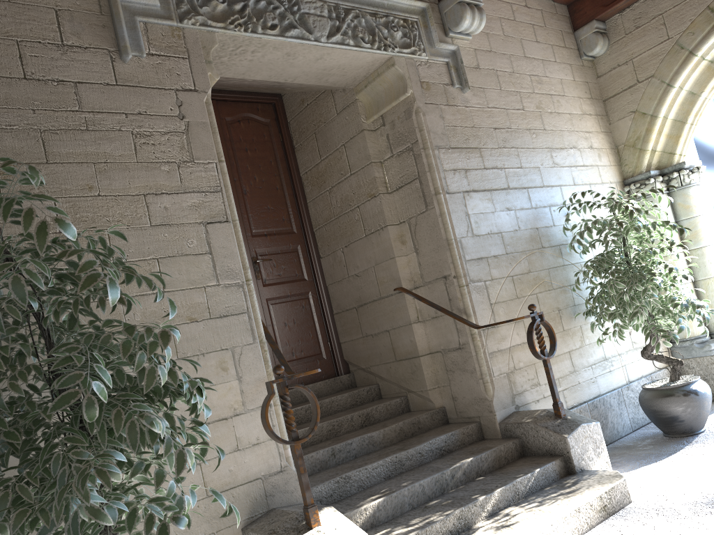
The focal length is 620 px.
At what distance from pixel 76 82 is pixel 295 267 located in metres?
2.06

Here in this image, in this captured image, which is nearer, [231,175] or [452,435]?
[452,435]

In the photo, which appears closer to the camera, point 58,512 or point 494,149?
point 58,512

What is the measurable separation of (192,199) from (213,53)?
89 cm

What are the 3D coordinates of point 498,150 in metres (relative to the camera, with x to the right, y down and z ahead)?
(0.89, -0.92, 3.90)

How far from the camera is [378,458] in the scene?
3.09m

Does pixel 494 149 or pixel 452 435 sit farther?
pixel 494 149

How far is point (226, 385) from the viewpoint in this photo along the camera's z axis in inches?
99.5

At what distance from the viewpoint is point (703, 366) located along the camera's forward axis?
4443 mm

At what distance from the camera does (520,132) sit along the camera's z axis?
4078mm

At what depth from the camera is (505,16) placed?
14.0 feet

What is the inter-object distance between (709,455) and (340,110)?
290 cm

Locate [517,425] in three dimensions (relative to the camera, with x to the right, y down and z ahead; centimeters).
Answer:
(86, 69, 330)

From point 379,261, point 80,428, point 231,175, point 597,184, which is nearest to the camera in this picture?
point 80,428

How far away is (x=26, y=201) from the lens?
2228 millimetres

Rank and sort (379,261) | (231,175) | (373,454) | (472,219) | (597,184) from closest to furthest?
(373,454) → (472,219) → (379,261) → (231,175) → (597,184)

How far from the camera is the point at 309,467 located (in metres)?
3.10

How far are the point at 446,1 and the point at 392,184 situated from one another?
3.85ft

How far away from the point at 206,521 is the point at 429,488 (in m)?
1.05

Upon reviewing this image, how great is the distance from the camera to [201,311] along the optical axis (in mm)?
2532

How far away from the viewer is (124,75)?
8.35 feet

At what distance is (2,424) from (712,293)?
4.59 m

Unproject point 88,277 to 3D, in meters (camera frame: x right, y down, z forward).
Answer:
(-0.63, -0.04, 1.44)
